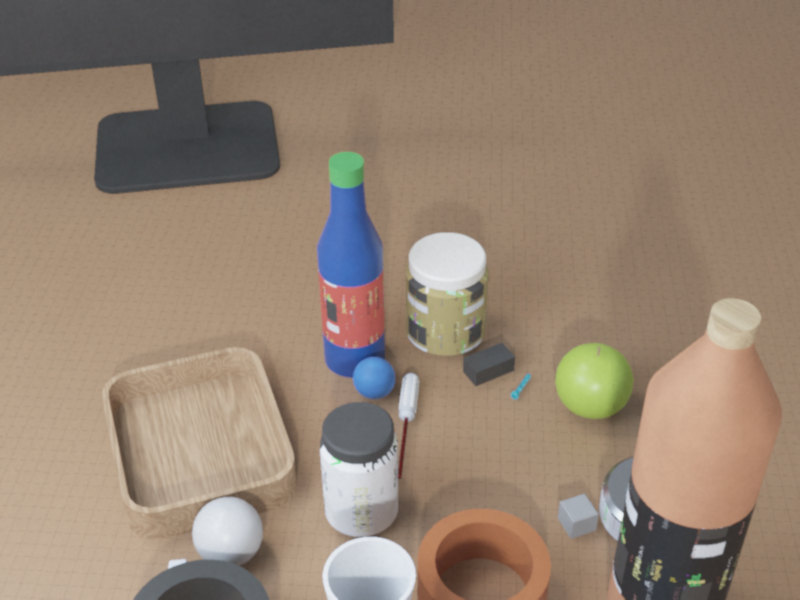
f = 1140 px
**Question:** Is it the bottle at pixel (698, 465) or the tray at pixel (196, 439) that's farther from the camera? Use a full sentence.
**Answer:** Out of the bottle at pixel (698, 465) and the tray at pixel (196, 439), the one further from the camera is the tray.

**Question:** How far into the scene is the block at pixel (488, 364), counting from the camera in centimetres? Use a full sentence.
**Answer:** The depth of the block at pixel (488, 364) is 109.1 cm.

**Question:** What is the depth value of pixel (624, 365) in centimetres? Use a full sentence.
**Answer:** Pixel (624, 365) sits 103.5 cm from the camera.

